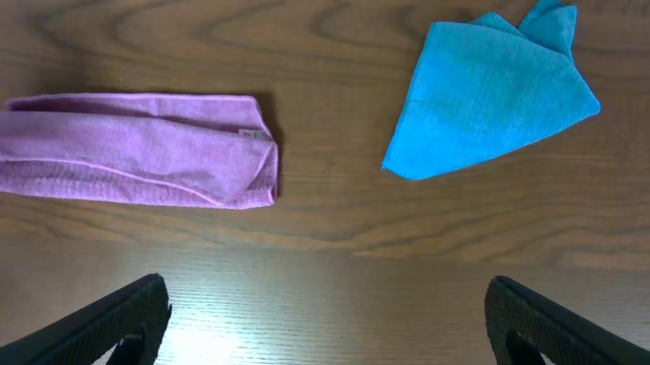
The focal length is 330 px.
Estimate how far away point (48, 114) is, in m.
0.358
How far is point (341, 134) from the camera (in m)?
0.370
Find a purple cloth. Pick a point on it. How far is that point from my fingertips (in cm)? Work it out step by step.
Where the fingertips would meet: at (321, 301), depth: about 9.5 cm
Purple cloth: at (136, 148), depth: about 36.2 cm
Forward = object depth - fingertip depth = 36.2 - 9.5 = 26.7 cm
Right of the fingertips: about -20.5 cm
Down from the fingertips: about -7.1 cm
Total distance = sqrt(forward^2 + right^2 + down^2) = sqrt(26.7^2 + (-20.5)^2 + (-7.1)^2) = 34.4 cm
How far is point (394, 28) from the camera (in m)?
0.375
